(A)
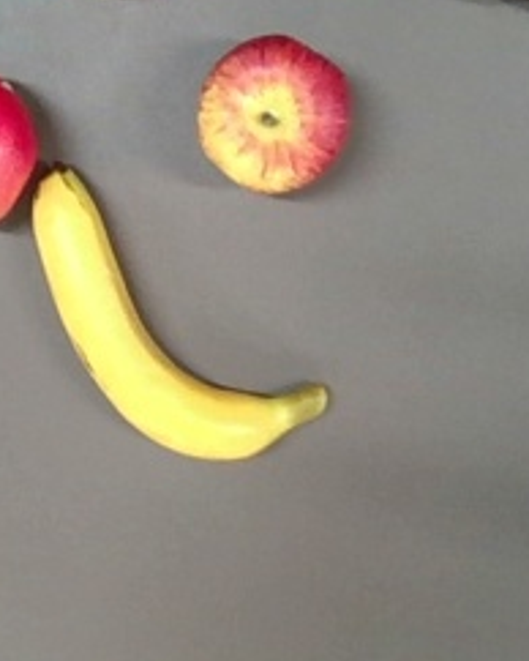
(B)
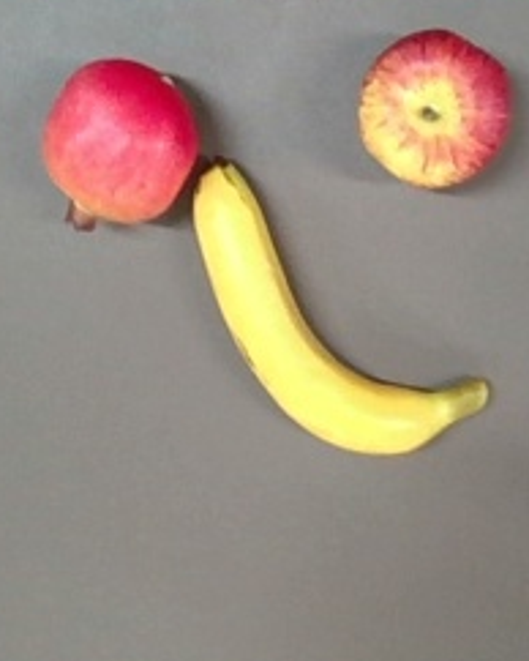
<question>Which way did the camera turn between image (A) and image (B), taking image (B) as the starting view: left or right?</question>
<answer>right</answer>
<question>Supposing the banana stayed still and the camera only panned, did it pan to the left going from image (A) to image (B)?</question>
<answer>yes</answer>
